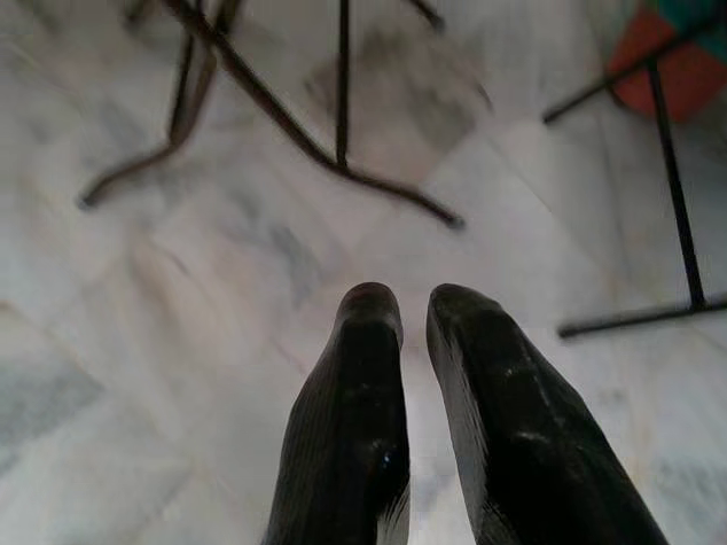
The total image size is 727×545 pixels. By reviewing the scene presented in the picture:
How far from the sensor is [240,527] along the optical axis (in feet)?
2.037

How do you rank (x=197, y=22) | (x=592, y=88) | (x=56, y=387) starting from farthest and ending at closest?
(x=592, y=88) → (x=56, y=387) → (x=197, y=22)

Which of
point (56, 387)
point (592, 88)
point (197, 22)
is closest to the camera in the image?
point (197, 22)

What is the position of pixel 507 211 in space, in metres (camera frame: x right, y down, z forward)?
(0.252, -0.107, 0.805)

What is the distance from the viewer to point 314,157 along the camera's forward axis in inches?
24.35

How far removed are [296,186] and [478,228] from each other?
0.325 meters

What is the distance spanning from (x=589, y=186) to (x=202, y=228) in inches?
27.19

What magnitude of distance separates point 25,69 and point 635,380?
47.81 inches

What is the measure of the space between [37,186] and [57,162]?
0.055m

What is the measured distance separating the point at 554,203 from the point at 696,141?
313 mm

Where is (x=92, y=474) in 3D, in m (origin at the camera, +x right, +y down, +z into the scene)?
(-0.377, 0.280, 0.637)

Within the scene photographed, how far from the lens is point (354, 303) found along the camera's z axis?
3.35 inches

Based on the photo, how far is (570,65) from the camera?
2.970 ft

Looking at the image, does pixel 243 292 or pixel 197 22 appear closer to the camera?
pixel 197 22

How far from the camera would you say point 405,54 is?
897 mm

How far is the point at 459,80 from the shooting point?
88.0 cm

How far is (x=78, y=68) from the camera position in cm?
87.5

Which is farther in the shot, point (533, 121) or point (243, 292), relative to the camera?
point (533, 121)

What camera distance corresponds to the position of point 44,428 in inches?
25.86

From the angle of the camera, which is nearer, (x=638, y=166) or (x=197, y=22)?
(x=197, y=22)

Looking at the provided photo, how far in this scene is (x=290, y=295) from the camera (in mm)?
734

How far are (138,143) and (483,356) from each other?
35.71 inches

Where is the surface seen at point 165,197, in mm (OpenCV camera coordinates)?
(-347, -131, 800)
